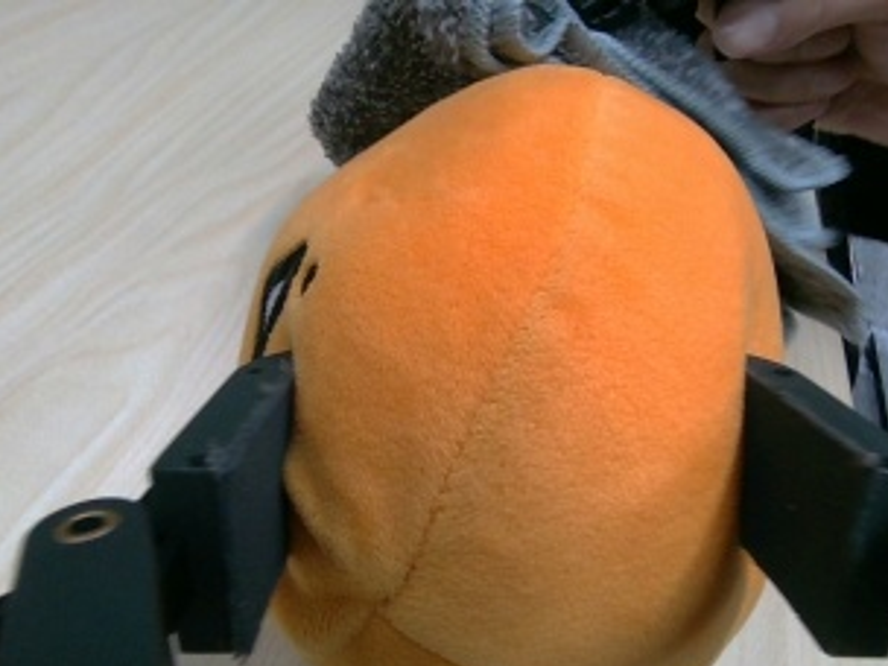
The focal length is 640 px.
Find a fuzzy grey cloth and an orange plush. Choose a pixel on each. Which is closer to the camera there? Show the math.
Fuzzy grey cloth: pixel (427, 45), depth ≈ 16.1 cm
Orange plush: pixel (518, 305), depth ≈ 7.9 cm
Depths: 7.9 < 16.1
Answer: orange plush
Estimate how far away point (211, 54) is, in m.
0.33
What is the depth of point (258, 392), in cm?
8.2
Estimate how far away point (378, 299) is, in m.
0.08
